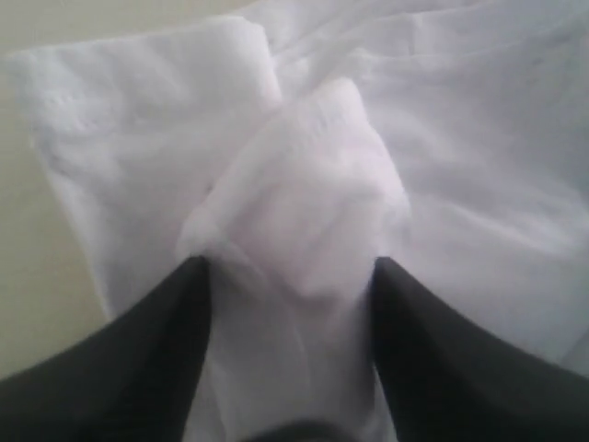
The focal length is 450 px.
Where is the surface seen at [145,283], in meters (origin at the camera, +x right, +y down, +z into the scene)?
(-0.054, 0.030, 0.167)

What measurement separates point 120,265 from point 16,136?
0.067 m

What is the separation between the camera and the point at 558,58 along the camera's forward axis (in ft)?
0.679

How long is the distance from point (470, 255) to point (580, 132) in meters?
0.079

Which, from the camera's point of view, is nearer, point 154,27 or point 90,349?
point 90,349

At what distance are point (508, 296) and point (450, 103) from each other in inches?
3.35

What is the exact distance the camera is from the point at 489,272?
0.184 meters

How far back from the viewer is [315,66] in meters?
0.193

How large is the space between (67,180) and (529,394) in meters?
0.160

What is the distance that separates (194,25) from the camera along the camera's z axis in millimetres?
183

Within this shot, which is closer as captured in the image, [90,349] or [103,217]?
[90,349]

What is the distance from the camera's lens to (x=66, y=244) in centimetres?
17.1

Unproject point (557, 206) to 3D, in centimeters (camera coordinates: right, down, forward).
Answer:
(11.3, 0.3, 19.6)

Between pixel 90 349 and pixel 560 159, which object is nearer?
pixel 90 349

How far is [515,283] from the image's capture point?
184 mm

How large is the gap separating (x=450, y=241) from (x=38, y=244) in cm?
16.0

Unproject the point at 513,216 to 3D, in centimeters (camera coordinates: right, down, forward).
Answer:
(9.3, 0.7, 19.2)

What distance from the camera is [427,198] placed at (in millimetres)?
191

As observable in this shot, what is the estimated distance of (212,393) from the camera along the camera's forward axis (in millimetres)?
157

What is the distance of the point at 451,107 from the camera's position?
0.201m
